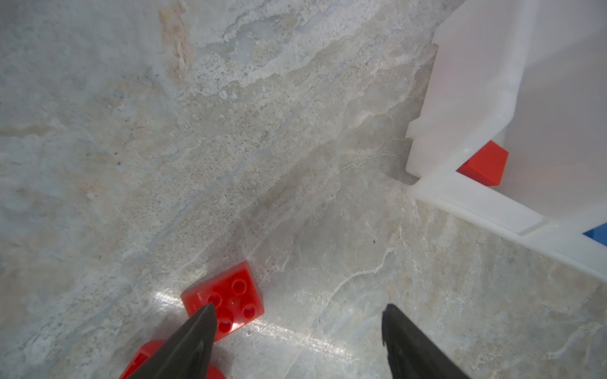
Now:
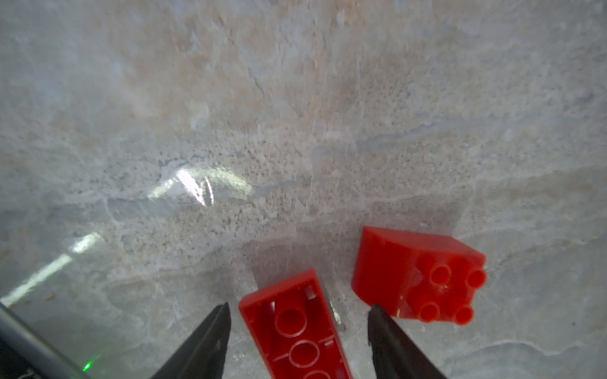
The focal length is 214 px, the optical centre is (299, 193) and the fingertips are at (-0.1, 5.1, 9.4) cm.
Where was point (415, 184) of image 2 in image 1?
[201, 241]
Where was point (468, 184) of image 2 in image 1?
[234, 218]
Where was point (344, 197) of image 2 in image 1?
[160, 280]
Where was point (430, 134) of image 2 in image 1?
[188, 211]
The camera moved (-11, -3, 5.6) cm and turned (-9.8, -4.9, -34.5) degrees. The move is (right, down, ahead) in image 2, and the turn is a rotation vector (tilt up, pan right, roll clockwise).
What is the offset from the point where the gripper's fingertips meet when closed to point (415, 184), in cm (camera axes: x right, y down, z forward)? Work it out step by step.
Same point in image 1: (201, 241)
Lens distortion: small
Corrected for the turn = (201, 241) rotated by (9.8, 4.9, 34.5) degrees = (222, 149)
Disparity in x = 222 - 415 = -193 px
Pixels from centre = 222 - 299 = -77 px
Depth = (focal length * move right - pixels from centre * move ahead) / disparity = (214 * (-11) - (-77) * 5.6) / (-193) = (-2354 - (-431.2)) / (-193) = -1922.8 / (-193) = 10.0 cm
Right of the camera = (x - centre x) * depth / focal length = (415 - 299) * 10.0 / 214 = 5.4 cm
Down from the camera = (y - centre y) * depth / focal length = (184 - 193) * 10.0 / 214 = -0.4 cm
Offset = (right, down, depth) - fingertips = (5.4, -0.4, 10.0) - (-0.1, 5.1, 9.4) = (5.5, -5.5, 0.6) cm
Would the fingertips close on that exact spot? no
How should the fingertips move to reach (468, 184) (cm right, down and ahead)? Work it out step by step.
Same point in image 1: (234, 218)
Lens distortion: small
Corrected for the turn = (234, 218) rotated by (9.8, 4.9, 34.5) degrees = (260, 148)
Disparity in x = 260 - 468 = -208 px
Pixels from centre = 260 - 299 = -39 px
Depth = (focal length * move right - pixels from centre * move ahead) / disparity = (214 * (-11) - (-39) * 5.6) / (-208) = (-2354 - (-218.4)) / (-208) = -2135.6 / (-208) = 10.3 cm
Right of the camera = (x - centre x) * depth / focal length = (468 - 299) * 10.3 / 214 = 8.1 cm
Down from the camera = (y - centre y) * depth / focal length = (184 - 193) * 10.3 / 214 = -0.4 cm
Offset = (right, down, depth) - fingertips = (8.1, -0.4, 10.3) - (-0.1, 5.1, 9.4) = (8.2, -5.5, 0.9) cm
Would the fingertips close on that exact spot? no
